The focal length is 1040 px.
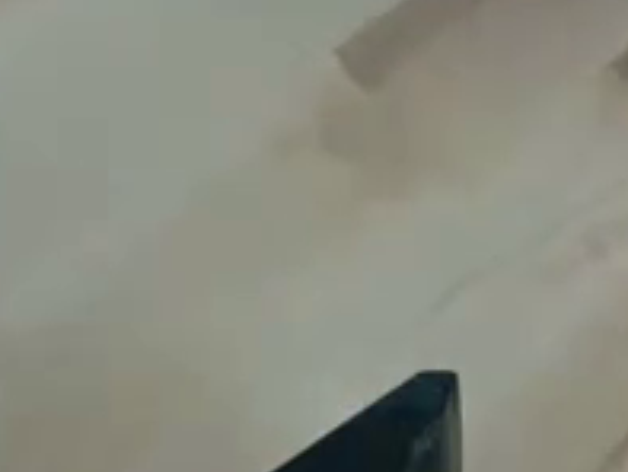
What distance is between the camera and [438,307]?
0.243m

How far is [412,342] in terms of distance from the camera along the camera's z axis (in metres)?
0.240

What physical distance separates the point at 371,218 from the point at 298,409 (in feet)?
0.150

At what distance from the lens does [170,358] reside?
8.96 inches

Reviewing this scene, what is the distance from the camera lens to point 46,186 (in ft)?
0.744

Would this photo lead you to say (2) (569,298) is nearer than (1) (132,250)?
No

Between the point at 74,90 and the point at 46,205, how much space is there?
0.081ft

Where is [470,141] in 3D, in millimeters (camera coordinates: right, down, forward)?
(38, -23, 250)

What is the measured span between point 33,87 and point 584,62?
12.9 centimetres

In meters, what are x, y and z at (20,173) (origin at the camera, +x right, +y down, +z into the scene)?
(-0.056, -0.012, 0.226)

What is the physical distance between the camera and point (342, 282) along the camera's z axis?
23.8 centimetres

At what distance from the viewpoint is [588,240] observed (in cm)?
25.4

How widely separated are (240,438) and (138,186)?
57mm

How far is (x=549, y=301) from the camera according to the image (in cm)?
25.0

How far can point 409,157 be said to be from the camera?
246 millimetres

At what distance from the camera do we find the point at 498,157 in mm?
252

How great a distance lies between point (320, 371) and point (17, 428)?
6.0 cm

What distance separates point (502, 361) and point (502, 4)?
0.089 m

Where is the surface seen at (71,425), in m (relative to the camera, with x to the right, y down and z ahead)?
(-0.046, 0.038, 0.222)
